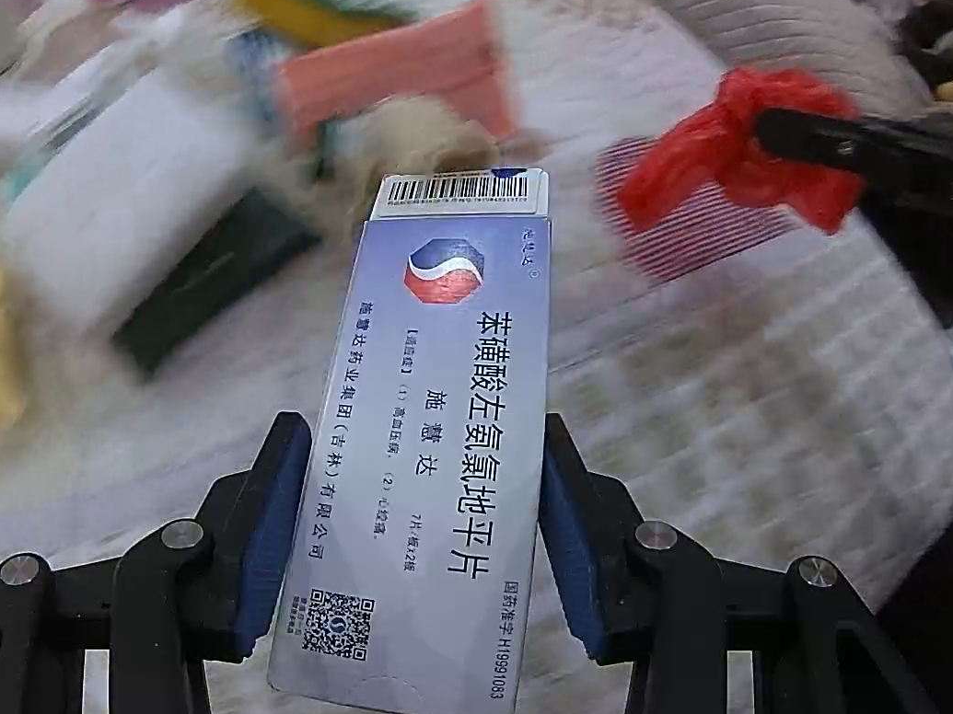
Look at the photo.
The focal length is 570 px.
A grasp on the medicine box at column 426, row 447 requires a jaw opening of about 4.5 centimeters.
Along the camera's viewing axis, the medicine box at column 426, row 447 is 10.5 centimeters out.
